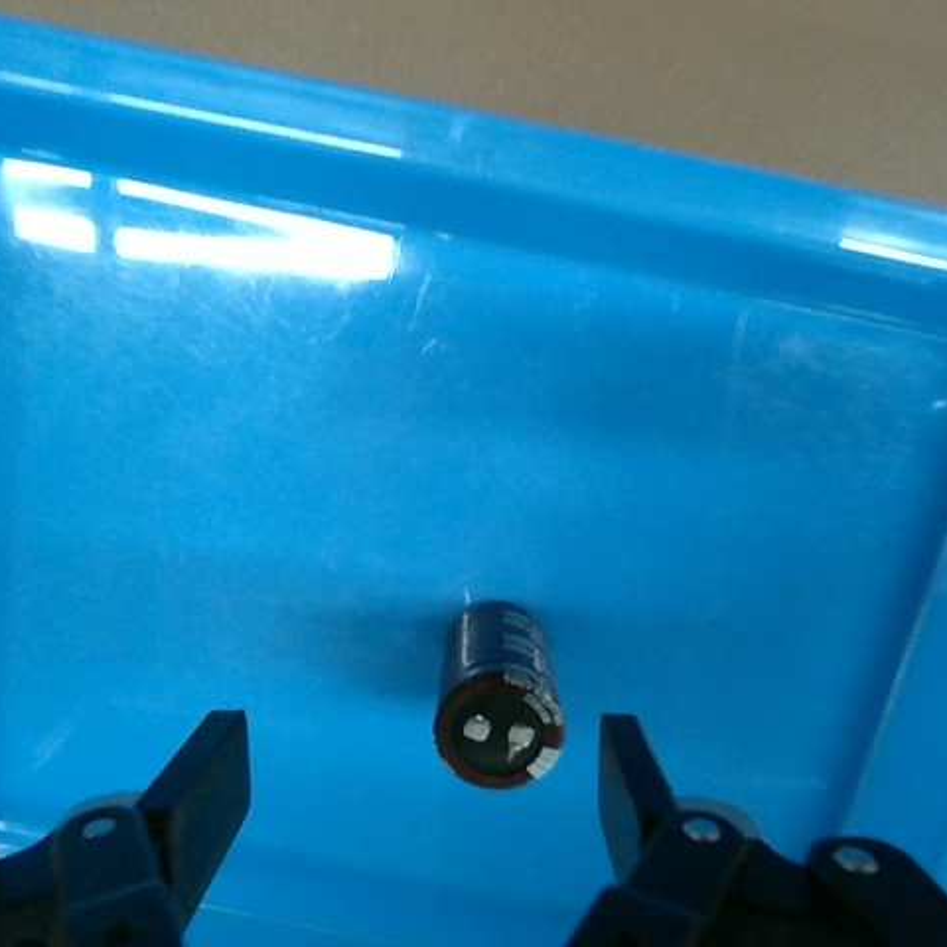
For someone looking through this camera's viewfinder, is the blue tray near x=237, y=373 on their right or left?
left

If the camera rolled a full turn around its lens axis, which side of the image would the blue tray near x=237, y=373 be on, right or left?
left

